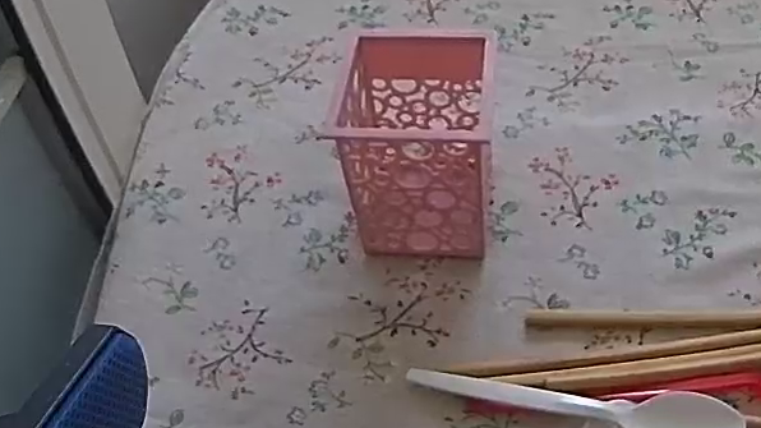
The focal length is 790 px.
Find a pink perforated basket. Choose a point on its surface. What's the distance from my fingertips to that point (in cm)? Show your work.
Where the fingertips would meet: at (473, 308), depth ~ 13.1 cm
Pink perforated basket: at (418, 136), depth ~ 35.6 cm
Ahead = object depth - fingertip depth = 35.6 - 13.1 = 22.5 cm
Right of the fingertips ~ -2.6 cm
Down from the fingertips ~ -2.0 cm
Distance = sqrt(ahead**2 + right**2 + down**2) = sqrt(22.5**2 + (-2.6)**2 + (-2.0)**2) = 22.7 cm
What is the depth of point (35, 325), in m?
0.382
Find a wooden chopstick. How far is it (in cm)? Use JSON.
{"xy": [538, 314], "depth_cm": 39.2}
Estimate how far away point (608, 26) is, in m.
0.573
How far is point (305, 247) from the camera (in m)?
0.431
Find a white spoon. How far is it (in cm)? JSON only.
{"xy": [673, 424], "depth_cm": 34.0}
